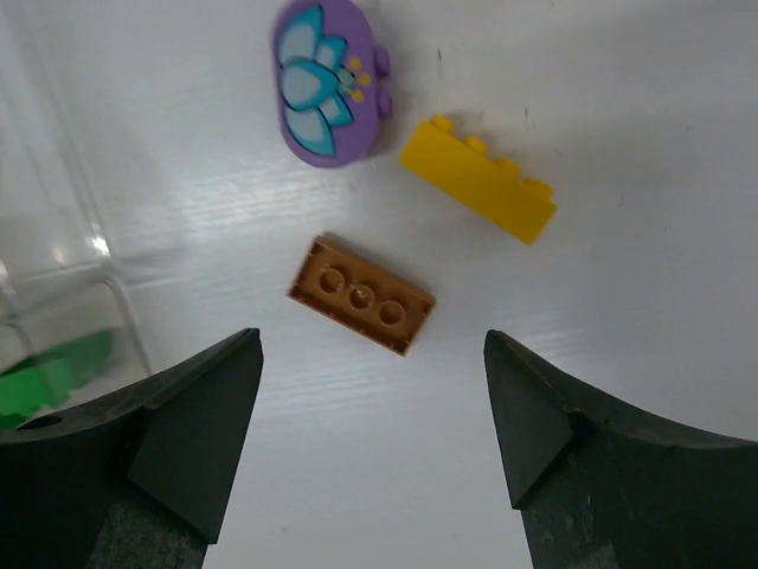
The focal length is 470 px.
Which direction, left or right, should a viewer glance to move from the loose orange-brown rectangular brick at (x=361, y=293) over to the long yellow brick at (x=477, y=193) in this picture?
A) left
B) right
B
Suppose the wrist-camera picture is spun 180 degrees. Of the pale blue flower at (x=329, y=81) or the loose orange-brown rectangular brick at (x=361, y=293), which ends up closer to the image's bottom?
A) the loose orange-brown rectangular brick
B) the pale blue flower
B
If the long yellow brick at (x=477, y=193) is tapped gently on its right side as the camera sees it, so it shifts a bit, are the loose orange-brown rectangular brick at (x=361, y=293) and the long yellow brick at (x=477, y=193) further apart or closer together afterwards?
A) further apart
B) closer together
B
